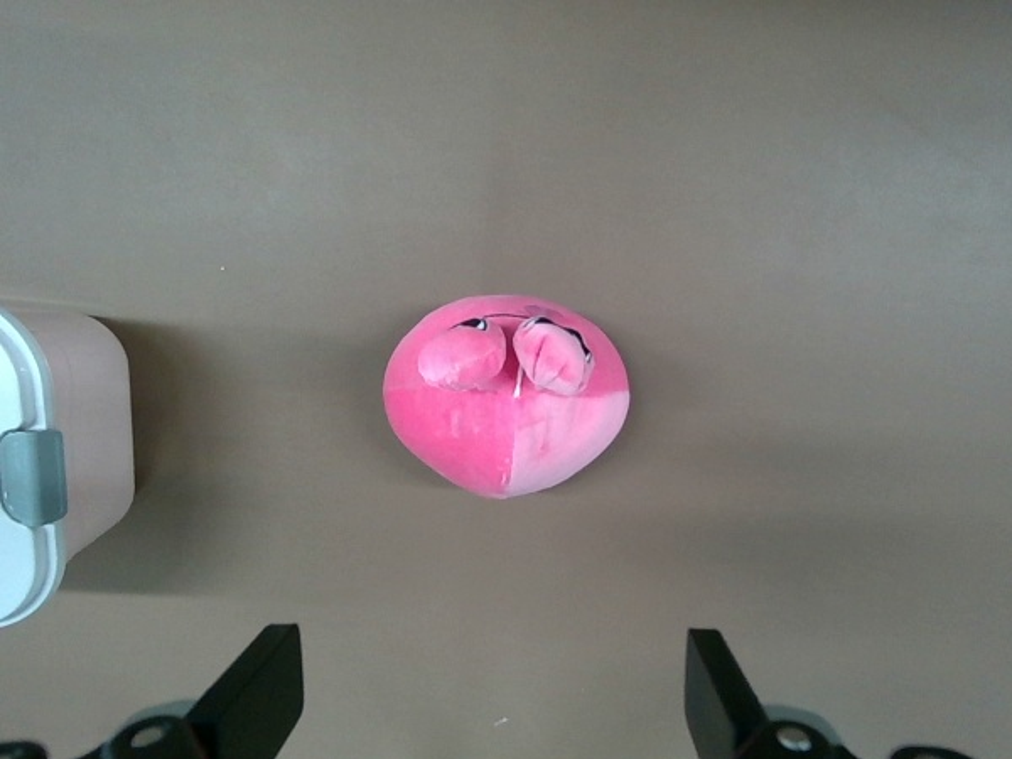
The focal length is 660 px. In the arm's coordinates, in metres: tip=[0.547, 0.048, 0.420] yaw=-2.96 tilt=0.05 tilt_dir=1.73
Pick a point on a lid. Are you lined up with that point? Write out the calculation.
Lid: at (31, 442)
Spot straight below the gripper: (524, 424)
Gap right in the image ≈ -0.319 m
Gap up in the image ≈ -0.002 m
Image right, in the arm's axes = (cos(yaw), sin(yaw)) = (cos(-2.96), sin(-2.96)) = (-0.984, -0.181)
Image up, in the arm's axes = (-sin(yaw), cos(yaw)) = (0.181, -0.984)
Move = gap right * image right + gap up * image up = -0.319 * (-0.984, -0.181) + (-0.002) * (0.181, -0.984) = (0.314, 0.060) m
New position = tip + move = (0.547, 0.048) + (0.314, 0.060) = (0.861, 0.108) m
Distance to move = sqrt(0.314^2 + 0.060^2) = 0.320 m
Lined up (within 0.02 m)? 0.320 >= 0.02, so no
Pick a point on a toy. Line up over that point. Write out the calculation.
Toy: at (503, 388)
Spot straight below the gripper: (524, 424)
Gap right in the image ≈ -0.013 m
Gap up in the image ≈ 0.026 m
Image right, in the arm's axes = (cos(yaw), sin(yaw)) = (cos(-2.96), sin(-2.96)) = (-0.984, -0.181)
Image up, in the arm's axes = (-sin(yaw), cos(yaw)) = (0.181, -0.984)
Move = gap right * image right + gap up * image up = -0.013 * (-0.984, -0.181) + 0.026 * (0.181, -0.984) = (0.017, -0.023) m
New position = tip + move = (0.547, 0.048) + (0.017, -0.023) = (0.564, 0.025) m
Distance to move = sqrt(0.017^2 + (-0.023)^2) = 0.029 m
Already lined up (within 0.02 m)? 0.029 >= 0.02, so no
